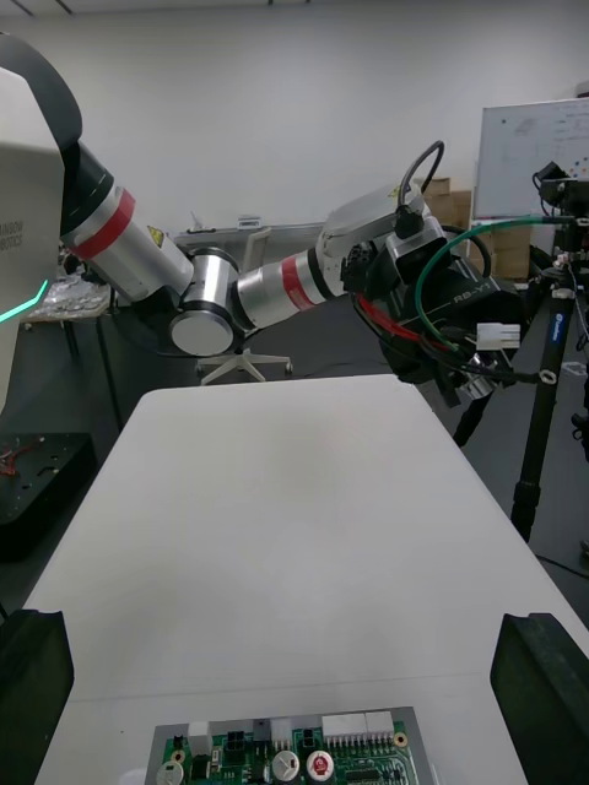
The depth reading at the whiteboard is 3.96 m.
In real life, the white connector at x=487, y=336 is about 0.03 m long.
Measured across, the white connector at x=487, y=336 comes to 0.02 m.
